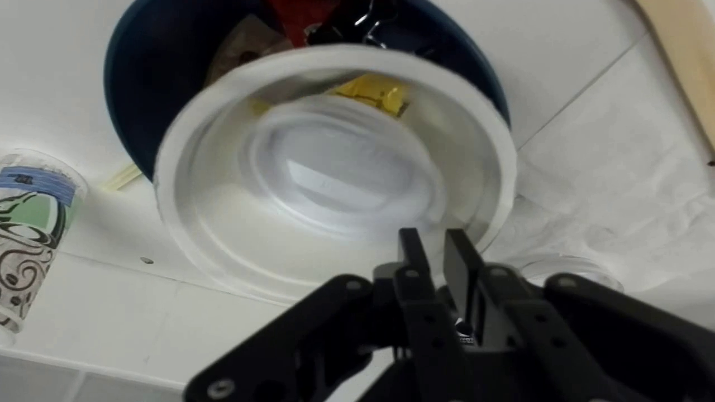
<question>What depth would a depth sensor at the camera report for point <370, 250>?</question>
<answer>23.6 cm</answer>
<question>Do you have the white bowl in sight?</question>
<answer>yes</answer>
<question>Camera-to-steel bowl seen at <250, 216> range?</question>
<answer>I can't spot any steel bowl.</answer>
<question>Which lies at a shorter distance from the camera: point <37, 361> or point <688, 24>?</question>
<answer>point <688, 24></answer>
